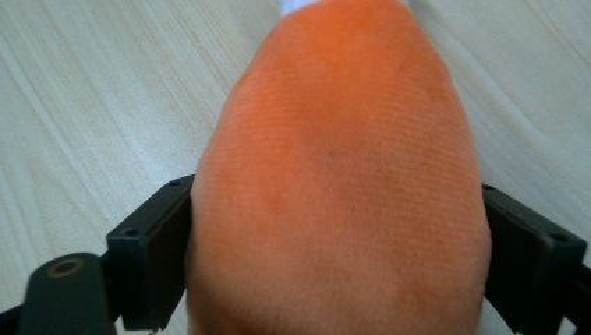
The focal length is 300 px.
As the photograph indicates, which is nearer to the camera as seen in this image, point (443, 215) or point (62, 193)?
point (443, 215)

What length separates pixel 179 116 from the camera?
0.117 m

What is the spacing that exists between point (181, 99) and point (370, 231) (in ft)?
0.299

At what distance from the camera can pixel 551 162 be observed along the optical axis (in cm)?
10.3

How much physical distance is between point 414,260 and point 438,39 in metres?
0.090

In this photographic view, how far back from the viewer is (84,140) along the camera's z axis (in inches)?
4.70

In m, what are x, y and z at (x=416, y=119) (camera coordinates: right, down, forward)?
(0.026, -0.010, 0.066)

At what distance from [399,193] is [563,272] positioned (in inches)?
1.45

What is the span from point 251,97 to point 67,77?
3.98 inches

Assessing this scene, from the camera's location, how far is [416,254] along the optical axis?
0.061 metres

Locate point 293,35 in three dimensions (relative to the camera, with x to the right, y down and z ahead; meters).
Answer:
(0.000, -0.032, 0.073)

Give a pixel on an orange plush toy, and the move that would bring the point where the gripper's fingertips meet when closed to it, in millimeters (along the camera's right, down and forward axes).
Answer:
[342, 173], offset (1, -5, -49)

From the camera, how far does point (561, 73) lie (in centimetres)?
10.8

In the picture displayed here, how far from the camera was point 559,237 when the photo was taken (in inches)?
2.44

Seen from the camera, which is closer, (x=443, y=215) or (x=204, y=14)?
(x=443, y=215)

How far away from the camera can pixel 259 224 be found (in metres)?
0.064

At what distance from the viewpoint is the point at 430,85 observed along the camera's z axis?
7.0cm

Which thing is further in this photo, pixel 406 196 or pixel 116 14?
pixel 116 14
